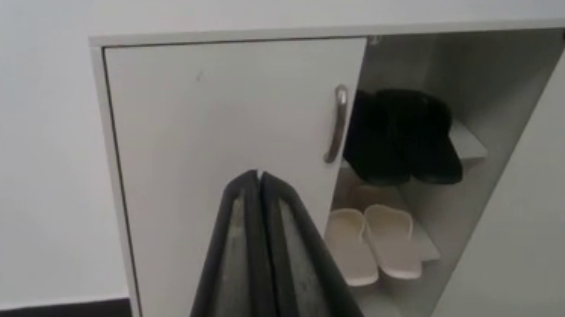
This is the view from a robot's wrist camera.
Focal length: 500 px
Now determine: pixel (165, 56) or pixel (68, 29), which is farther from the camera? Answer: pixel (68, 29)
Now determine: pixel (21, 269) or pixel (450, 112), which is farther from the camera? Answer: pixel (21, 269)
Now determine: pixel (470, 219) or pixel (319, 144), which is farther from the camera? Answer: pixel (470, 219)
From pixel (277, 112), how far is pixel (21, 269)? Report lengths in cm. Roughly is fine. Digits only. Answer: 61
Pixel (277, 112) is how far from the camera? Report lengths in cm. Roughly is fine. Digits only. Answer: 45
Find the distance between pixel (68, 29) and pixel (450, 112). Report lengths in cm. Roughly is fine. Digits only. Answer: 48
